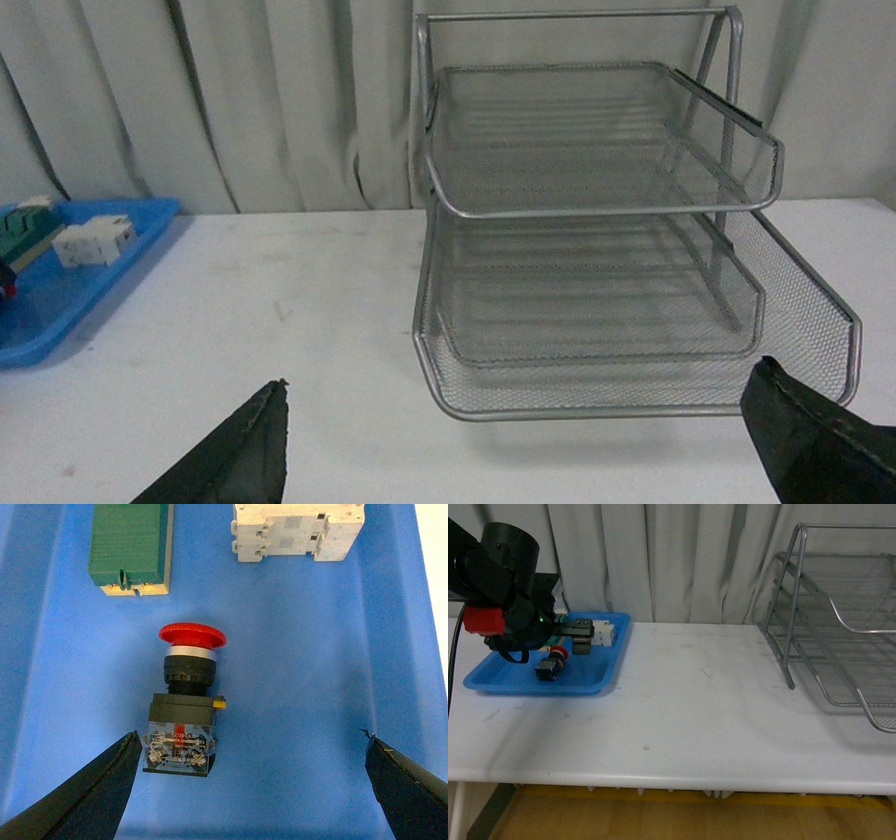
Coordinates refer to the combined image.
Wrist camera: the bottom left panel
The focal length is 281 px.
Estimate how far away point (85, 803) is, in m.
0.068
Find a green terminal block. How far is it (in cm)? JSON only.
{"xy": [131, 546], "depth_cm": 16.6}
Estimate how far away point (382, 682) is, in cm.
16.2
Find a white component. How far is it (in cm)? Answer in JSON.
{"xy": [297, 532], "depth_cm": 17.1}
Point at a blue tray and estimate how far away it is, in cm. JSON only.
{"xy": [315, 680], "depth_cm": 17.4}
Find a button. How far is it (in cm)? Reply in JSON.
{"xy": [184, 704], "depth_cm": 14.1}
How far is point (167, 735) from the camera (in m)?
0.137
